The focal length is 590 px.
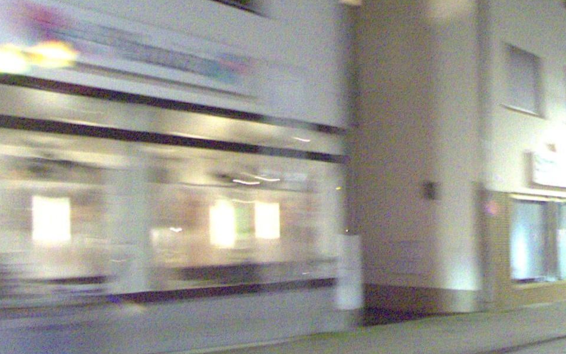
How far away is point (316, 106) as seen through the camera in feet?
30.2

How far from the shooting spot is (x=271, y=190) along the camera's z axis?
8724mm

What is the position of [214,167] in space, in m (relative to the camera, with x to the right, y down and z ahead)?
(-1.40, -0.18, 12.20)

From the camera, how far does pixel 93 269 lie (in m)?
6.96

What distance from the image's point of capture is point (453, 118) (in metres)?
12.2

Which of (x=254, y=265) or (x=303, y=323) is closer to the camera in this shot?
(x=303, y=323)

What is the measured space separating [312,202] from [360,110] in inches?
208

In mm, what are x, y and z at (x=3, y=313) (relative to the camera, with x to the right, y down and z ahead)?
(-2879, 1362, 6090)

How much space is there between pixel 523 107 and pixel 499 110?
981 millimetres

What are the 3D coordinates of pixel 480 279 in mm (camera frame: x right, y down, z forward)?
(4003, 1998, 11523)

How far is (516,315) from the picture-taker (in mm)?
10453

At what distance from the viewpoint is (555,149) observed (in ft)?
44.4

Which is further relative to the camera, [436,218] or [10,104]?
[436,218]

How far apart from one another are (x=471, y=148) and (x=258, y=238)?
5.54m

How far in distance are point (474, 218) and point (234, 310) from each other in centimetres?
601

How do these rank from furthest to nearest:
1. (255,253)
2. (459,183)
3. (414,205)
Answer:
(414,205) → (459,183) → (255,253)

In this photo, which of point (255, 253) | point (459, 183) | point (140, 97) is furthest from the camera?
point (459, 183)

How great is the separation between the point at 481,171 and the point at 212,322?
683 centimetres

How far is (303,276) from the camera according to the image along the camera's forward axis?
28.9 feet

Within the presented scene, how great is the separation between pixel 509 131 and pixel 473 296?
3597 mm

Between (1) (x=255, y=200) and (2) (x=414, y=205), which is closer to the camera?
(1) (x=255, y=200)

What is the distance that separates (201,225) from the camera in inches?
312

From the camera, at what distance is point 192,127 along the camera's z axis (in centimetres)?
905
